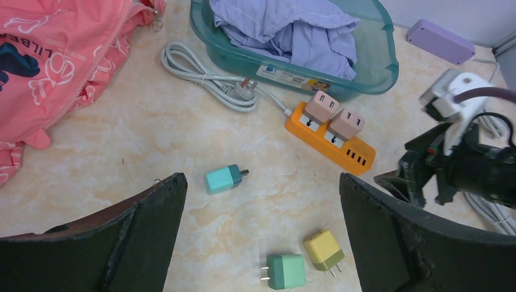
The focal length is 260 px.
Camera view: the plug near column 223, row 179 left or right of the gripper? left
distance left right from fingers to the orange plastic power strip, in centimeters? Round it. right 15 cm
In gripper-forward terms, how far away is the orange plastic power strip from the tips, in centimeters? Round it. 19 cm
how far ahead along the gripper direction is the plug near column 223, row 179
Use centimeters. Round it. 11 cm
